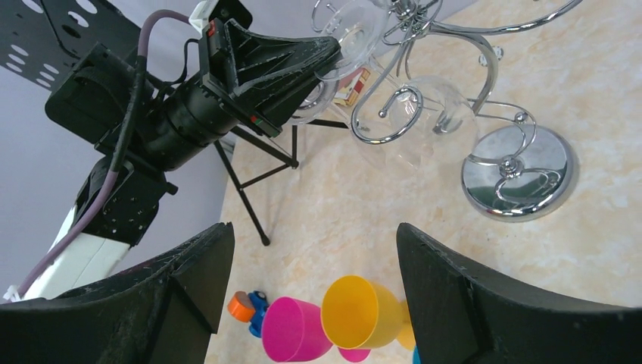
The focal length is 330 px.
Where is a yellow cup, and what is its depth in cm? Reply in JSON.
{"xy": [362, 310], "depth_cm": 40.5}
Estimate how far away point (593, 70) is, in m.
0.454
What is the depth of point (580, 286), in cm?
37.7
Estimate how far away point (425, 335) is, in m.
0.109
